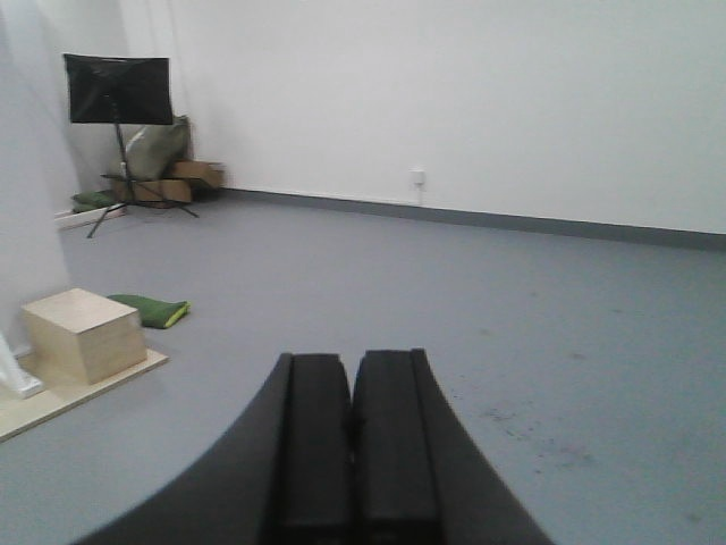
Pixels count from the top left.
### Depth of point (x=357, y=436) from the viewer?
~9.9 cm

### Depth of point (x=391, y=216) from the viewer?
~411.5 cm

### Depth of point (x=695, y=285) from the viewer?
~230.3 cm

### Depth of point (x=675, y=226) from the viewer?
~300.5 cm

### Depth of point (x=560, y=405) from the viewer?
~163.6 cm

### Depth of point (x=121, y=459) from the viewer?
~164.0 cm

